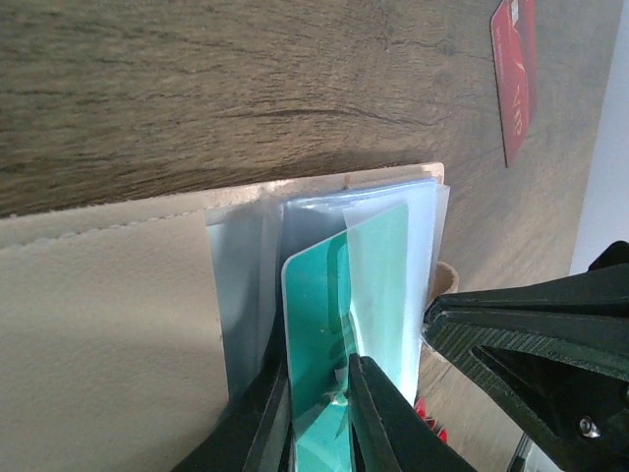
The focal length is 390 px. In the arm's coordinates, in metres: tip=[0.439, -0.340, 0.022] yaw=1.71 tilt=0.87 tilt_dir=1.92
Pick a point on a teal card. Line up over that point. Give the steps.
Teal card: at (344, 285)
Where the gripper would land: (321, 379)
Offset right in the image ≈ 0.005 m
Offset up in the image ≈ 0.024 m
Image right, in the arm's axes = (cos(yaw), sin(yaw)) = (cos(1.71), sin(1.71)) = (-0.139, 0.990)
Image up, in the arm's axes = (-sin(yaw), cos(yaw)) = (-0.990, -0.139)
Move = offset right × image right + offset up × image up = 0.005 × (-0.139, 0.990) + 0.024 × (-0.990, -0.139) = (-0.024, 0.002) m
Target = tip + move = (0.439, -0.340) + (-0.024, 0.002) = (0.415, -0.338) m
Distance to move = √((-0.024)² + 0.002²) = 0.024 m
Already lined up (within 0.02 m)? 0.024 ≥ 0.02, so no
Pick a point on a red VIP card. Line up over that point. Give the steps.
Red VIP card: at (514, 17)
Where the gripper would land: (321, 379)
Offset right in the image ≈ 0.149 m
Offset up in the image ≈ 0.110 m
Image right, in the arm's axes = (cos(yaw), sin(yaw)) = (cos(1.71), sin(1.71)) = (-0.139, 0.990)
Image up, in the arm's axes = (-sin(yaw), cos(yaw)) = (-0.990, -0.139)
Move = offset right × image right + offset up × image up = 0.149 × (-0.139, 0.990) + 0.110 × (-0.990, -0.139) = (-0.130, 0.132) m
Target = tip + move = (0.439, -0.340) + (-0.130, 0.132) = (0.309, -0.208) m
Distance to move = √((-0.130)² + 0.132²) = 0.185 m
Already lined up (within 0.02 m)? 0.185 ≥ 0.02, so no
